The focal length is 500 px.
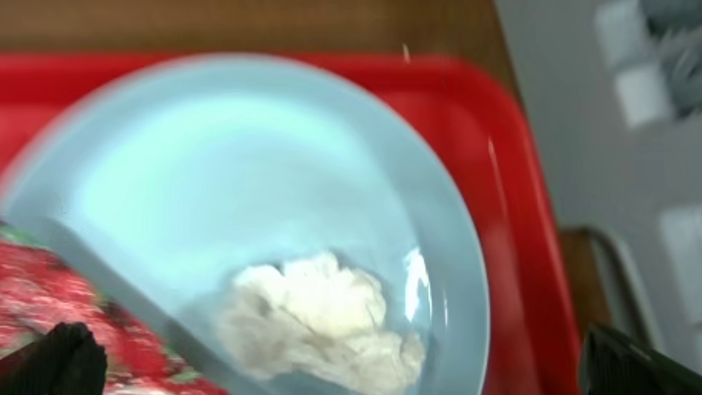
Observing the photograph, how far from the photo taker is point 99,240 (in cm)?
17.4

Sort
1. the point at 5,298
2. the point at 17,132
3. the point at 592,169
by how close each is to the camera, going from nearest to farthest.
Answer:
the point at 5,298 → the point at 17,132 → the point at 592,169

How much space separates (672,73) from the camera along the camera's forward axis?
7.71 inches

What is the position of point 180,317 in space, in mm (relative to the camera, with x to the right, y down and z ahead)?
(-62, 43, 181)

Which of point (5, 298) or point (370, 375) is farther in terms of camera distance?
point (370, 375)

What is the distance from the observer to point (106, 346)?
151 millimetres

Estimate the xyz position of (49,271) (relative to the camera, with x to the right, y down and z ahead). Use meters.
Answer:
(-0.090, 0.022, 0.148)

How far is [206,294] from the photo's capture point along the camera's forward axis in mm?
185

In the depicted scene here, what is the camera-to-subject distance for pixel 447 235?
0.689 ft

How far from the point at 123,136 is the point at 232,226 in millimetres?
52

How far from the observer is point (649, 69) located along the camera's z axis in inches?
7.99

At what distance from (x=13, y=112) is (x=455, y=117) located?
0.610ft

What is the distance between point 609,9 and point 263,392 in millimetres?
210

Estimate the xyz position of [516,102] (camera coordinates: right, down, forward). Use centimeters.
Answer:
(8.8, -5.0, 26.3)

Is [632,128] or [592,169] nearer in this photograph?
[632,128]

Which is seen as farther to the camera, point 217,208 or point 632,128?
point 632,128

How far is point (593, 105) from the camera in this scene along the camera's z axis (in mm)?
226

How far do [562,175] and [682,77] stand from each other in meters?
0.07

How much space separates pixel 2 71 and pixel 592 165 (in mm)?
242

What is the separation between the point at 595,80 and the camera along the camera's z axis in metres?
0.22

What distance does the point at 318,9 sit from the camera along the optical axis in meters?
0.23

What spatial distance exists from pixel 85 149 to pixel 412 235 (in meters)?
0.13

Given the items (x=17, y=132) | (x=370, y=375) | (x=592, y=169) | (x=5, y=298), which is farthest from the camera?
(x=592, y=169)
